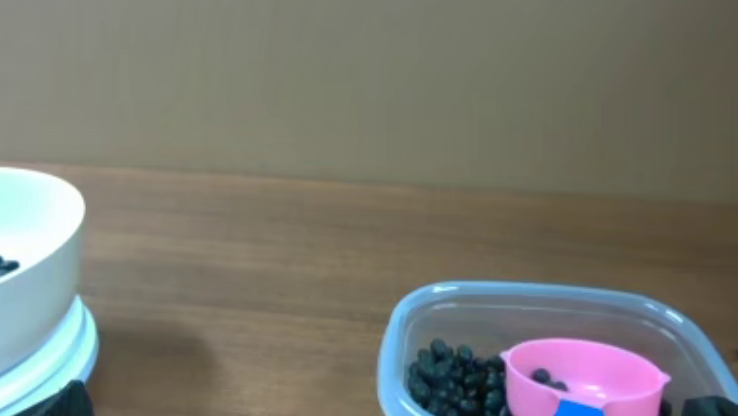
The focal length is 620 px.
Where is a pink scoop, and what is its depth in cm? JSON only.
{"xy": [613, 378], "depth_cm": 31.9}
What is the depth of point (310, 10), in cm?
57.8
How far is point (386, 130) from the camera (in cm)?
62.3
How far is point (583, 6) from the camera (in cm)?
56.2
